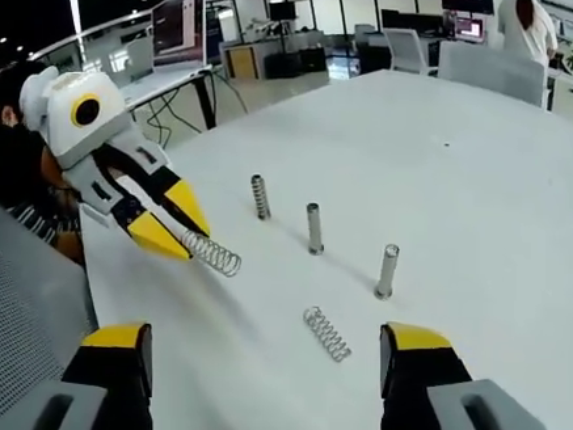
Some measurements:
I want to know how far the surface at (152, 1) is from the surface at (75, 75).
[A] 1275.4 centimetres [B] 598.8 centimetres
B

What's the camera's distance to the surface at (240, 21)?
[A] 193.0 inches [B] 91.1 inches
A

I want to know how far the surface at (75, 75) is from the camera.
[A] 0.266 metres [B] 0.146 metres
B

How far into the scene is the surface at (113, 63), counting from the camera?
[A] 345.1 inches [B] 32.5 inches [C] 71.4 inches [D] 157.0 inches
D

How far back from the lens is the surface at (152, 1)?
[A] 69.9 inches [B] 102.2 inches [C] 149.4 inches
C

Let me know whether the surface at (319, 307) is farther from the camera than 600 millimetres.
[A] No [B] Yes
A

